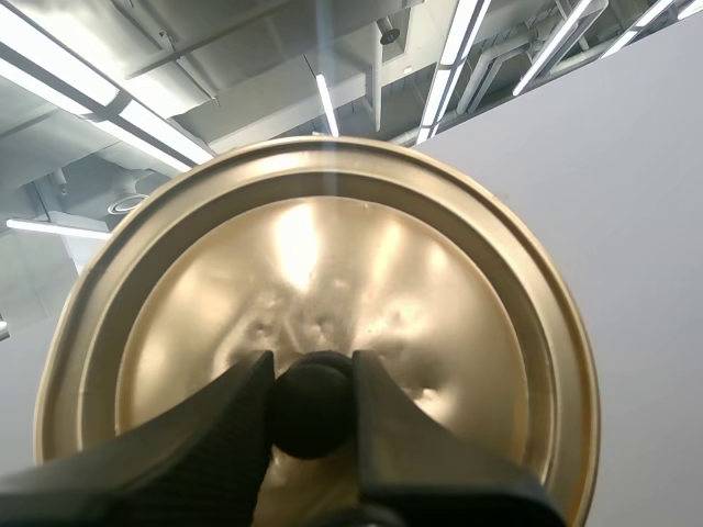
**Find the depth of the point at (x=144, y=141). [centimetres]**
159.7 centimetres

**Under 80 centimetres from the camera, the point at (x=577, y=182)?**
yep

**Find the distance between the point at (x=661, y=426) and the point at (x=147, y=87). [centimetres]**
262.0 centimetres

